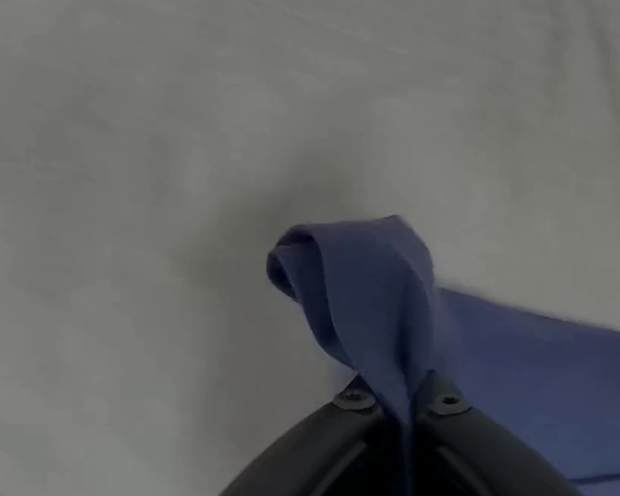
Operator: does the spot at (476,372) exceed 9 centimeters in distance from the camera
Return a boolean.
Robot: True
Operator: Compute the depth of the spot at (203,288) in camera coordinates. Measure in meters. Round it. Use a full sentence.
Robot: In camera coordinates, the spot at (203,288) has a depth of 0.22 meters.
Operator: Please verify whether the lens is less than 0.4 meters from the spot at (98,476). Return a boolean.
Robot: True
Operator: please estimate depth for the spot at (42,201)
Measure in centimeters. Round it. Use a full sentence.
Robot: Along the camera's viewing axis, the spot at (42,201) is 22 centimeters out.
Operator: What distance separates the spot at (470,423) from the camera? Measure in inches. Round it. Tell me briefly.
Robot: The spot at (470,423) sits 3 inches from the camera.
